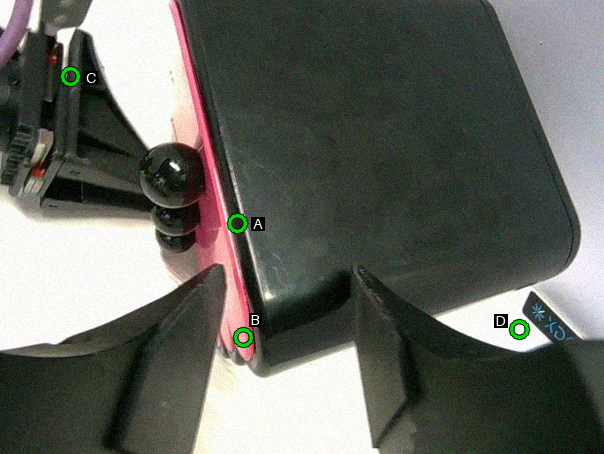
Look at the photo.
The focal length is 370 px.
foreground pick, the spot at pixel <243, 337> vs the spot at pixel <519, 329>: The spot at pixel <243, 337>
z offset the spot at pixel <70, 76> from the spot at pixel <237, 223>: 7.9 centimetres
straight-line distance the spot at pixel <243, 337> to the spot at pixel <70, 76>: 19.4 centimetres
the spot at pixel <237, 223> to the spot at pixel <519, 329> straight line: 39.1 centimetres
